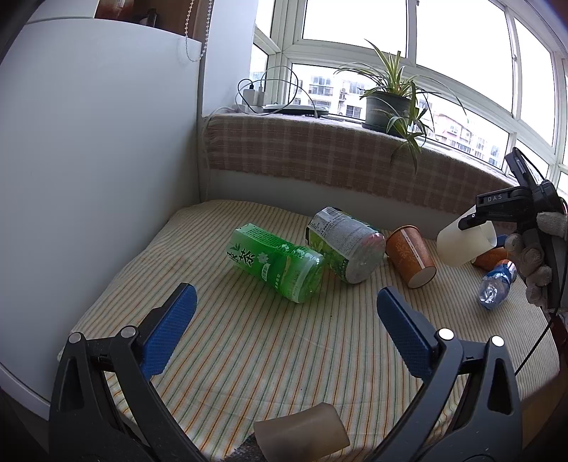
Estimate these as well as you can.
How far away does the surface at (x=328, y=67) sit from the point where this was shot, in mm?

955 millimetres

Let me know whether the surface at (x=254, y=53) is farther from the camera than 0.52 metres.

Yes

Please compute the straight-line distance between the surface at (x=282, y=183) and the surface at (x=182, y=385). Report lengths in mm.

432 millimetres

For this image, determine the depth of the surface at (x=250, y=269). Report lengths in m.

0.264 metres

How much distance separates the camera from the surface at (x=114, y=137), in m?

0.236 metres

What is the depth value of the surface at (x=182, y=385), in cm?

14.5 centimetres

